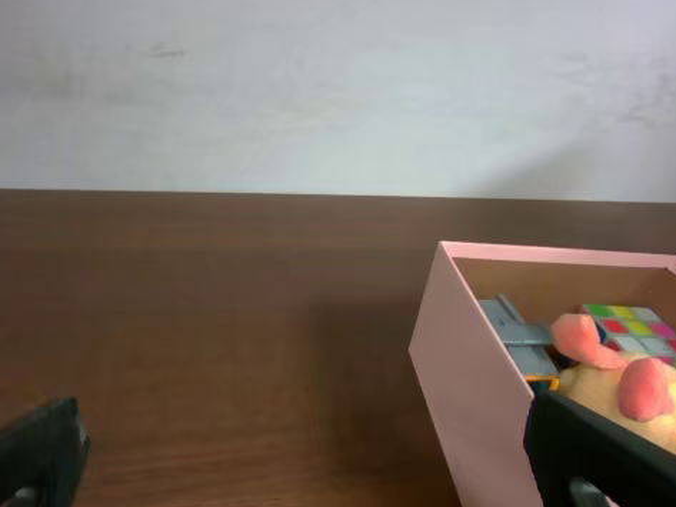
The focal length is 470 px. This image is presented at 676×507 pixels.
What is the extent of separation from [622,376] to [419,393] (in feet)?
0.44

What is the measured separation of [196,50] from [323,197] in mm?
238

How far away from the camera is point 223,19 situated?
503mm

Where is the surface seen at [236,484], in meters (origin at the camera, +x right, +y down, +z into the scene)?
(-0.058, 0.132, 0.259)

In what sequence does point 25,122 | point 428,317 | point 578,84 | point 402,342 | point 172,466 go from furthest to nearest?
1. point 578,84
2. point 25,122
3. point 402,342
4. point 428,317
5. point 172,466

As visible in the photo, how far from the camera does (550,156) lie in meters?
0.70

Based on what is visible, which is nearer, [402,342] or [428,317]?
[428,317]

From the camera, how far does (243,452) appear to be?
27.8 centimetres

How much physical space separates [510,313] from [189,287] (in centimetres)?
26.9

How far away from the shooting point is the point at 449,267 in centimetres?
30.7

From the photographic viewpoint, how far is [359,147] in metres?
0.62

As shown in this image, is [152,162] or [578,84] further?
[578,84]

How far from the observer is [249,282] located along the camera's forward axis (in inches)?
17.19

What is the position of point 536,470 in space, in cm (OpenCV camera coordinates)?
(4.0, 4.3, 9.4)

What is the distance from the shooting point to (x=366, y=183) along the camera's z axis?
0.65 m

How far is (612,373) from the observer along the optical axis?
0.27m

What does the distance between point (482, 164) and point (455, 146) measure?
56 mm

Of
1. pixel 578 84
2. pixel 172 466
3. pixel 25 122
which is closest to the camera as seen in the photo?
pixel 172 466

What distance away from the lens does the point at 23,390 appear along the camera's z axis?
0.958 feet

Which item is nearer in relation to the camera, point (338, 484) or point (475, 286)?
point (338, 484)

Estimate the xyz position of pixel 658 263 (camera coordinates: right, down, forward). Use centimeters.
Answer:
(23.9, 0.8, 35.8)

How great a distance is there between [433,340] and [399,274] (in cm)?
16.3

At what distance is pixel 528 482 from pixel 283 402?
0.533ft
